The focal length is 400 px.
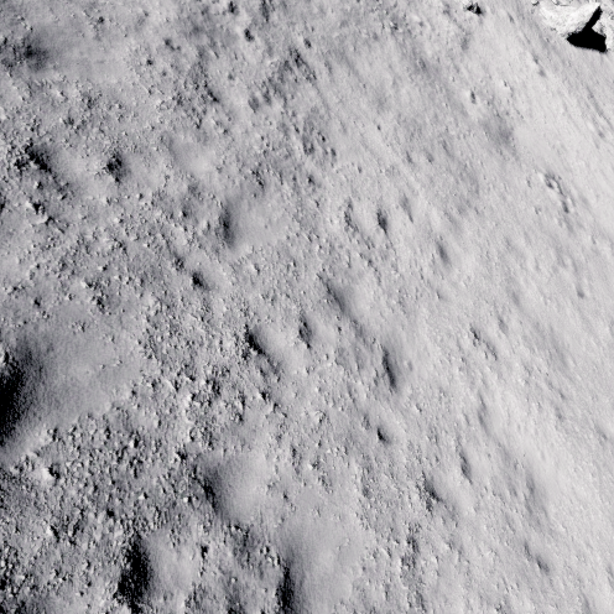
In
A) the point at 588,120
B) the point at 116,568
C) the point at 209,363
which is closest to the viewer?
the point at 116,568

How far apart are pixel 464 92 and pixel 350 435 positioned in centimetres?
1517

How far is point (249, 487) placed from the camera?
551 centimetres

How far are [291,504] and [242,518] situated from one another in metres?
0.74

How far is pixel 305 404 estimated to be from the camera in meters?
6.50

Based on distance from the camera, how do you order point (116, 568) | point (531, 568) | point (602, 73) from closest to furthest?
point (116, 568) → point (531, 568) → point (602, 73)

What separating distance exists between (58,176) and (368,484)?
6686mm

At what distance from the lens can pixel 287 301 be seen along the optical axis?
7277mm

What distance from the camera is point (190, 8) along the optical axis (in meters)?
9.80

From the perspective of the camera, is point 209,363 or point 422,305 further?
point 422,305

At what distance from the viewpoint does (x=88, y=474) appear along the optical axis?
15.4ft

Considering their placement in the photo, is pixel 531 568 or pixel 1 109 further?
pixel 531 568

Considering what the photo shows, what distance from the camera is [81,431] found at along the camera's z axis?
4841mm

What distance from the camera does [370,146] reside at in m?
11.1

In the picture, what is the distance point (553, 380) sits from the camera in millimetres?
9834

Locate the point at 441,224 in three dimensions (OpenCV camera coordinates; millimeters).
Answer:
(3827, -2327, 10929)

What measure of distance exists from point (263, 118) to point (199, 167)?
8.75ft

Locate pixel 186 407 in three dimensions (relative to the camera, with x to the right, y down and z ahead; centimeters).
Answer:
(-163, 138, 558)

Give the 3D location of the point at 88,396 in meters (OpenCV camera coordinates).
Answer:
(-2.63, 1.09, 5.04)

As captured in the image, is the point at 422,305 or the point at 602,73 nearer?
the point at 422,305

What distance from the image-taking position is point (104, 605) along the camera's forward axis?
427 cm

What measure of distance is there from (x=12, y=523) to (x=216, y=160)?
6398 millimetres

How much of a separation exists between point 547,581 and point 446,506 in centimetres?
264
